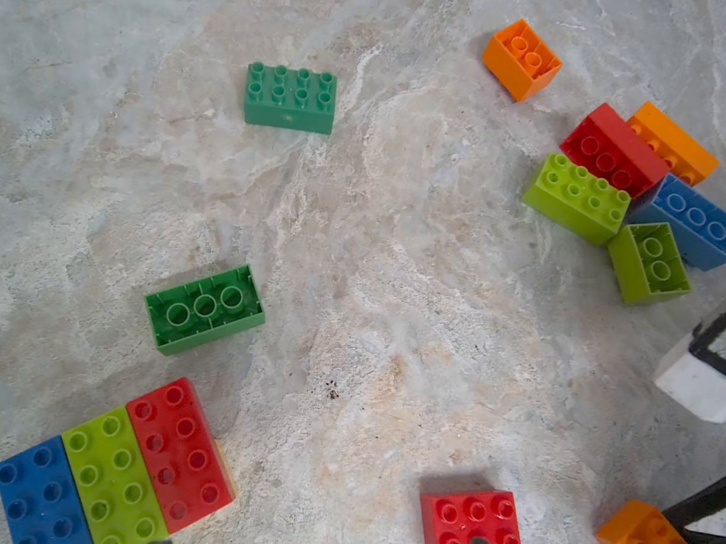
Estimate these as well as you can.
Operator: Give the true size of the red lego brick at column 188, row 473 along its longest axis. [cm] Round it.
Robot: 6 cm
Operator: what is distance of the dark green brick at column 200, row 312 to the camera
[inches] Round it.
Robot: 9 in
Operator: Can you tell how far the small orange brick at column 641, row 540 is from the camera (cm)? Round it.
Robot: 22 cm
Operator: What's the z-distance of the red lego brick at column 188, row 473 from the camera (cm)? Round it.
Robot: 19 cm
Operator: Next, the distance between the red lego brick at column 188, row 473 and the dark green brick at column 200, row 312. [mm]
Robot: 85 mm
